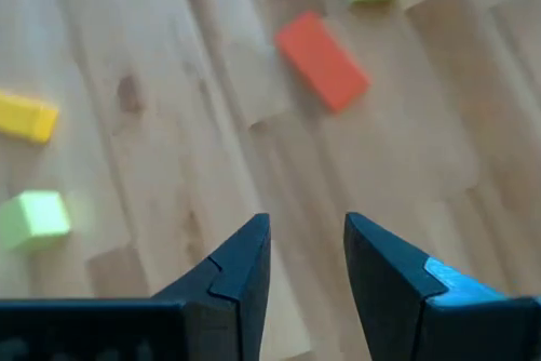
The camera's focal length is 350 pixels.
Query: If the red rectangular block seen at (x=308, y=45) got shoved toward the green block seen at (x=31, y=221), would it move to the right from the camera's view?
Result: no
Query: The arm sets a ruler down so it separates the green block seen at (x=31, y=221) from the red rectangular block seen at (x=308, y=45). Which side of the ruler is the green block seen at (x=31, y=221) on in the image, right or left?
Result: left
